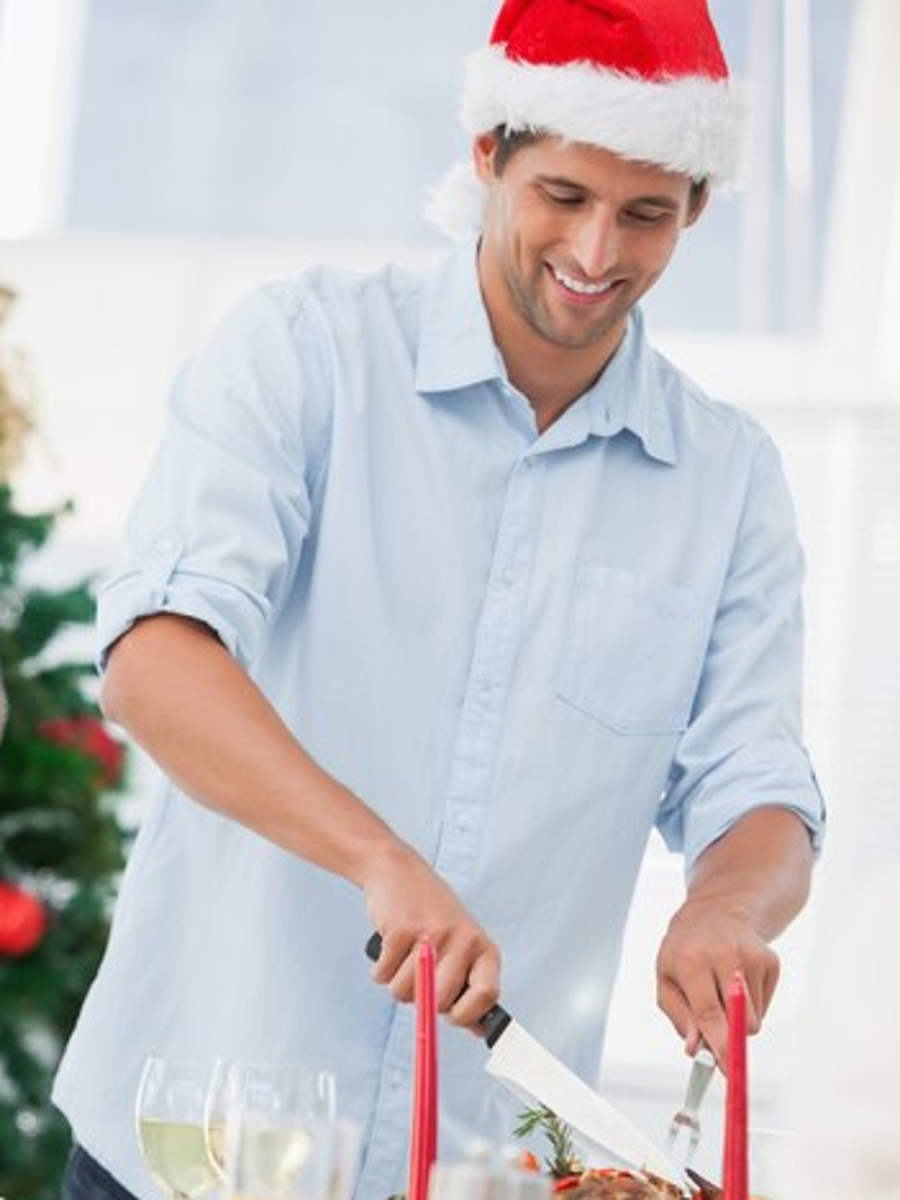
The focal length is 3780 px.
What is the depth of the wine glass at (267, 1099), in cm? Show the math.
Edge pixels: (203, 1115), (334, 1115)
Physical size: about 8.7 cm
Apparent size = 334 - 203 = 131 px
Distance = focal length * physical size / apparent size = 3780 * 8.7 / 131 = 251.0 cm
